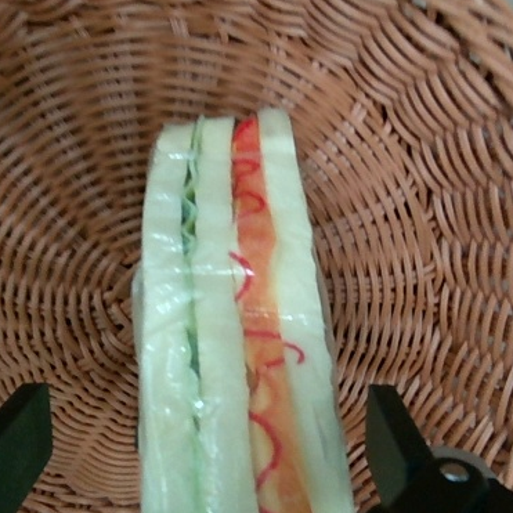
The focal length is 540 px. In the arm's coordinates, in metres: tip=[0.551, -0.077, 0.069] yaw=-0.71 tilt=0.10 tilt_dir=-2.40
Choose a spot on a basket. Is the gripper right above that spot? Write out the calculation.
Basket: pixel (10, 35)
Spot straight below the gripper: (212, 393)
Gap right in the picture ~ -0.071 m
Gap up in the picture ~ 0.109 m
Picture right, in the arm's axes = (cos(yaw), sin(yaw)) = (cos(-0.71), sin(-0.71)) = (0.758, -0.652)
Picture up, in the arm's axes = (-sin(yaw), cos(yaw)) = (0.652, 0.758)
Move = gap right * picture right + gap up * picture up = -0.071 * (0.758, -0.652) + 0.109 * (0.652, 0.758) = (0.017, 0.129) m
New position = tip + move = (0.551, -0.077) + (0.017, 0.129) = (0.568, 0.052) m
Distance to move = sqrt(0.017**2 + 0.129**2) = 0.130 m
Lined up (within 0.02 m)? 0.130 >= 0.02, so no
